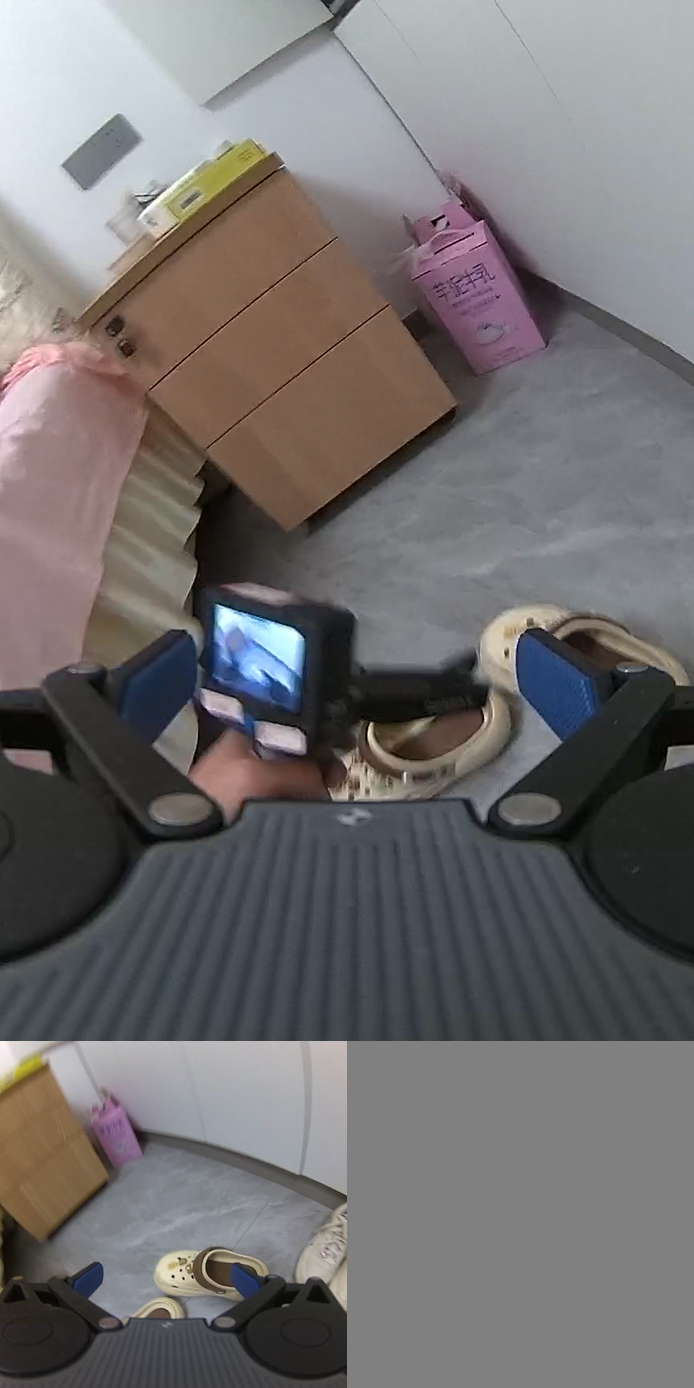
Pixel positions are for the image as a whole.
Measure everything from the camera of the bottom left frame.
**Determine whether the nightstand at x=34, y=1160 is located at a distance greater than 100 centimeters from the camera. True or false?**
False

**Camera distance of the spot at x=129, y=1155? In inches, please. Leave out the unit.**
35.2

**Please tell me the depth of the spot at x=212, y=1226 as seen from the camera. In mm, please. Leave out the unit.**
519

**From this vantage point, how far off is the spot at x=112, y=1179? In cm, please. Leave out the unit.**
79.1

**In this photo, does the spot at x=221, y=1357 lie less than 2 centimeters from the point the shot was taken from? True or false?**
False

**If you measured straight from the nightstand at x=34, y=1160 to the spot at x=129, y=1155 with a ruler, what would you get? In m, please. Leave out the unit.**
0.460

